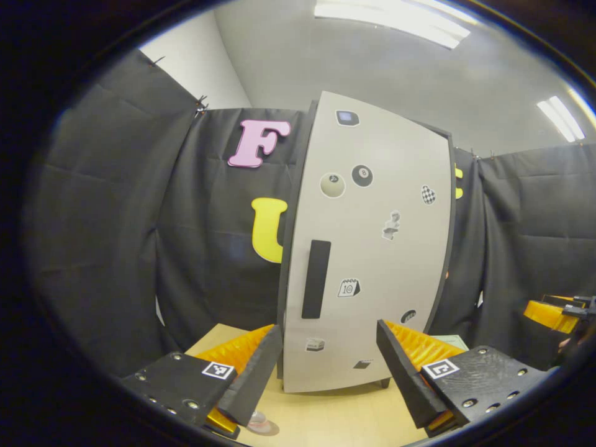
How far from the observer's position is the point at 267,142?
967mm

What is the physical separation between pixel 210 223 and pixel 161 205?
0.327m

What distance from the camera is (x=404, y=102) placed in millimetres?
1661

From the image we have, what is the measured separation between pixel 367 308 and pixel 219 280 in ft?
2.405

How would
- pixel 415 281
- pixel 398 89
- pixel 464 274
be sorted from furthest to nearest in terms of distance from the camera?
1. pixel 398 89
2. pixel 464 274
3. pixel 415 281

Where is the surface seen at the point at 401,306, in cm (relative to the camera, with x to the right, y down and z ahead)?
(23.8, 22.5, 38.2)

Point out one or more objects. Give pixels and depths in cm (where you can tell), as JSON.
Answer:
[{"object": "closed cabinet door", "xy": [367, 248], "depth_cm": 39.3}, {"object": "dark vertical handle", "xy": [316, 279]}, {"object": "wooden tabletop", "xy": [336, 422]}]

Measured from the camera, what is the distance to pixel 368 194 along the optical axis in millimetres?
399

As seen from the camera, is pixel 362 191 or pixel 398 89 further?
pixel 398 89

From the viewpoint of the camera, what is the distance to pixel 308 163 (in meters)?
0.406

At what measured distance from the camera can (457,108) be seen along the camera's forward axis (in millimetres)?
1305

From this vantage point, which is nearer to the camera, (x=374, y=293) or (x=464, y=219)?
(x=374, y=293)

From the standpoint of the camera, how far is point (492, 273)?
25.35 inches

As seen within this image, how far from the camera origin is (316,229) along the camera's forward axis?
15.51 inches

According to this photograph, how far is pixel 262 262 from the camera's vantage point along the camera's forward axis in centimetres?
88.4

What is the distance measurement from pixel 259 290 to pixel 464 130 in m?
2.920

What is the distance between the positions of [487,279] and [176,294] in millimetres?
1674

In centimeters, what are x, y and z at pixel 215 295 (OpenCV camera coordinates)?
(-42.6, 40.0, 87.1)
